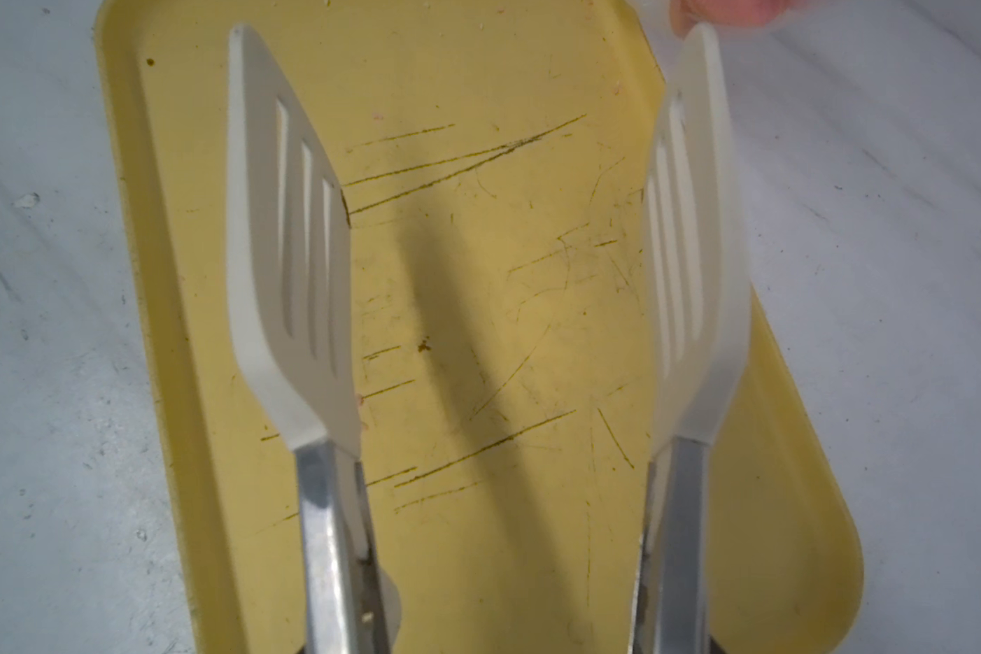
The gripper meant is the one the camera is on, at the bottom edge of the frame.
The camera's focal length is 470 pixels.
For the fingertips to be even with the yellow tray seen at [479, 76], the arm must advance eighteen centimetres.
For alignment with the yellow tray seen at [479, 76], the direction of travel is left.
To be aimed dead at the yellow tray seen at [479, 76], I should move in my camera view up.
